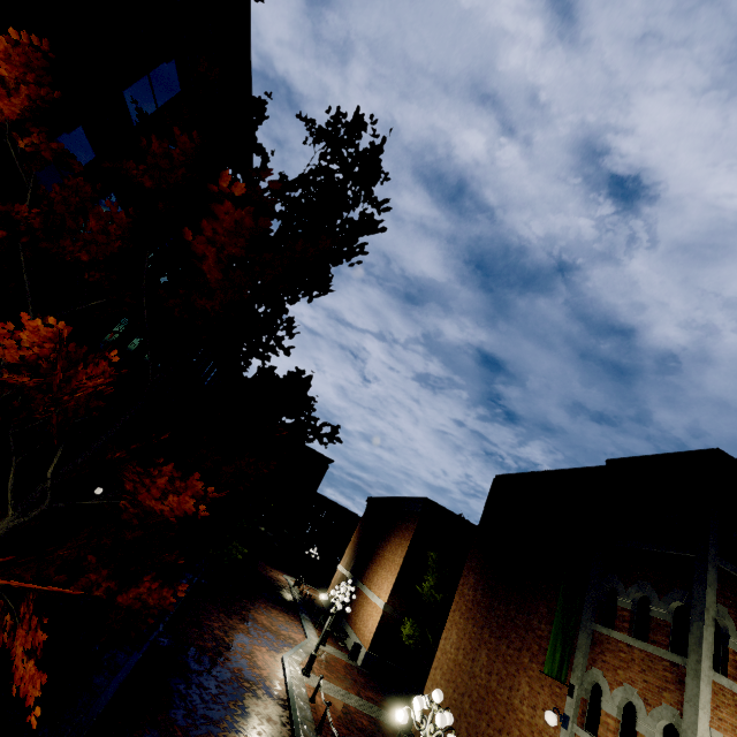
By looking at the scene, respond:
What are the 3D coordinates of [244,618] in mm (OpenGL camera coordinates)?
(-6572, -13296, -19562)

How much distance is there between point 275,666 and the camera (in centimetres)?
1590

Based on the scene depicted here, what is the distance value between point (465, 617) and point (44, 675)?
54.8 ft

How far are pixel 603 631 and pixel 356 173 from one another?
13326 mm

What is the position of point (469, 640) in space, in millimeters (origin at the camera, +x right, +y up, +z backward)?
(4076, -11017, -14906)

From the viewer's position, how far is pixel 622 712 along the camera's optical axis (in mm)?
9195

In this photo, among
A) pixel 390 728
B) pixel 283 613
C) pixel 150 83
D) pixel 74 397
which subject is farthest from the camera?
pixel 283 613

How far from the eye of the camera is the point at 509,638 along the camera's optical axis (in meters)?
13.2

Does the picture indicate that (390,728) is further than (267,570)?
No

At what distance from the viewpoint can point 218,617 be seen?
17.8 metres

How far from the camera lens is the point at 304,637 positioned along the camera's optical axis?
71.9 ft

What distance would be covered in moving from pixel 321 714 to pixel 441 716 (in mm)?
8563

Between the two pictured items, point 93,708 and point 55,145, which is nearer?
point 55,145

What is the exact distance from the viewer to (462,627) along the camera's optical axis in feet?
51.5

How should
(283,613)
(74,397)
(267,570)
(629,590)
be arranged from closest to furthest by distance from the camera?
(74,397) < (629,590) < (283,613) < (267,570)

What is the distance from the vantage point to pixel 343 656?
2167 centimetres

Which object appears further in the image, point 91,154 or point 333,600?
point 333,600

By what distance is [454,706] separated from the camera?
543 inches

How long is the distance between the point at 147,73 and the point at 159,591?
10430 mm

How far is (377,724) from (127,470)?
1795 centimetres

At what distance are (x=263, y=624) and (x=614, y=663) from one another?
56.7 feet

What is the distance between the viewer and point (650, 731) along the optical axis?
8.38m

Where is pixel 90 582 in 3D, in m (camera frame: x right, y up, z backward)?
(-3.40, -2.61, -4.51)
